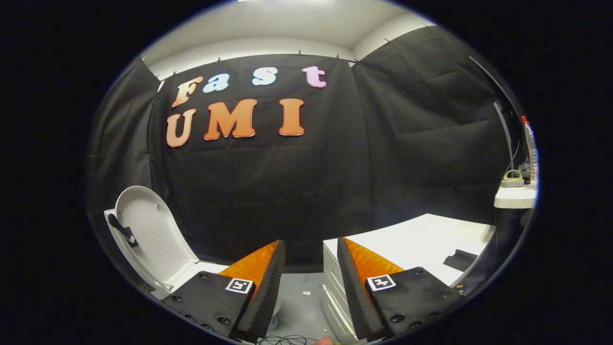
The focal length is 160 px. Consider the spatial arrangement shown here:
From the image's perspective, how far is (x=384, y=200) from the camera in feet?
3.459

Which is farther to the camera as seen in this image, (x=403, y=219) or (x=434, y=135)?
(x=403, y=219)

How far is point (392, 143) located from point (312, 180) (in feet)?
2.161

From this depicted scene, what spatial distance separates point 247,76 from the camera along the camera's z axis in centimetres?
93.0

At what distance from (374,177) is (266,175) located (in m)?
0.754

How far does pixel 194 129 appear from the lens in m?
0.888

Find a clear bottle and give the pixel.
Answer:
(531, 149)

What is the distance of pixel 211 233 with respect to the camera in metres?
0.937

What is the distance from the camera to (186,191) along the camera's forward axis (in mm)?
907

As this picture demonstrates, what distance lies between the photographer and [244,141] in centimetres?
95.5

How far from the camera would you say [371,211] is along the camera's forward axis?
1.087 meters

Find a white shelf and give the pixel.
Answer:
(515, 196)

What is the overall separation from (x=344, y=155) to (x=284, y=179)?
44.6 centimetres

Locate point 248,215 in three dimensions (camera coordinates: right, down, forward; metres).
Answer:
(-0.414, 0.278, 0.963)

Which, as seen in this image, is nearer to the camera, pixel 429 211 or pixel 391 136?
pixel 429 211

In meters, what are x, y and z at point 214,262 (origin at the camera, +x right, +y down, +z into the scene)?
(-0.801, 0.800, 0.948)

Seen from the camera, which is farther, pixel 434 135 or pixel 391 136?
pixel 391 136

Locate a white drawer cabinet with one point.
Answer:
[416,239]

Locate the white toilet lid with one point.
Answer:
[149,235]

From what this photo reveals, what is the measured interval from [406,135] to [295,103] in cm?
82.4

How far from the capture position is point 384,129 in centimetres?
102.3
